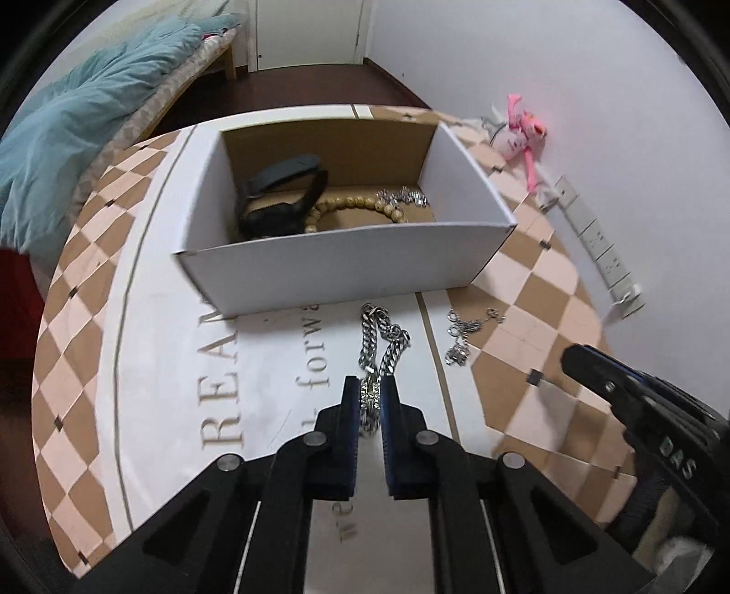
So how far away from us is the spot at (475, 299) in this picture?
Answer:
7.9 inches
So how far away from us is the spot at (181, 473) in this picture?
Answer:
4.8 inches
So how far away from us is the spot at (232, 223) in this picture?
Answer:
7.6 inches
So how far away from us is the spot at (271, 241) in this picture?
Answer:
4.5 inches
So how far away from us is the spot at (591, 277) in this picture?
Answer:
24.3 inches
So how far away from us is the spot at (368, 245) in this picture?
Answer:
5.3 inches
